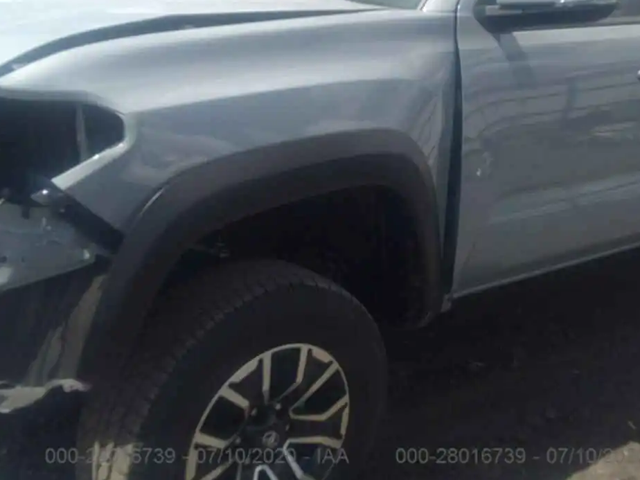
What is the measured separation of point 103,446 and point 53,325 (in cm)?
34

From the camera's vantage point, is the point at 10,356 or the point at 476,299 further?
the point at 476,299

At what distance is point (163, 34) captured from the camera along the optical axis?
256 centimetres

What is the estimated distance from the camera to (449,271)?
3.17 metres

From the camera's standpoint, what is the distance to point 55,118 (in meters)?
2.45

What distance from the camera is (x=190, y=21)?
268 cm

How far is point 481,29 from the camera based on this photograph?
308 cm

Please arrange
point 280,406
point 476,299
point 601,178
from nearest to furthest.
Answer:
point 280,406 → point 601,178 → point 476,299

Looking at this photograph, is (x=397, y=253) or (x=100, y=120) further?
(x=397, y=253)

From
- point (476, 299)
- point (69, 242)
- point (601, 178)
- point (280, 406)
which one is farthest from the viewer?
point (476, 299)

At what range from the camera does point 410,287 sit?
3.08m

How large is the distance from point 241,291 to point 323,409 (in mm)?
471

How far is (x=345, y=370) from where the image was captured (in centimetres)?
287

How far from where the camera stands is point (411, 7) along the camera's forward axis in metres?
3.09

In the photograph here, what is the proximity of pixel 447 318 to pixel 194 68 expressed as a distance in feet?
8.19

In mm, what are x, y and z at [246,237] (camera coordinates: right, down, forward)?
(-206, -7, 2945)

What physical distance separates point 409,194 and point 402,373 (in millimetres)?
1462

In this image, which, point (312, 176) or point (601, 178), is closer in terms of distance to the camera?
point (312, 176)

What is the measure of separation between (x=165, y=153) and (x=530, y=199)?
137 centimetres

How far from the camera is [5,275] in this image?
92.8 inches

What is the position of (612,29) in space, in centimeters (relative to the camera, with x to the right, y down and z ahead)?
(100, -72, 348)

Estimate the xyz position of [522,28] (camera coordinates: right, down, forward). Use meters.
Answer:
(0.63, -0.66, 3.16)

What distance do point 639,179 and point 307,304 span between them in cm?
158
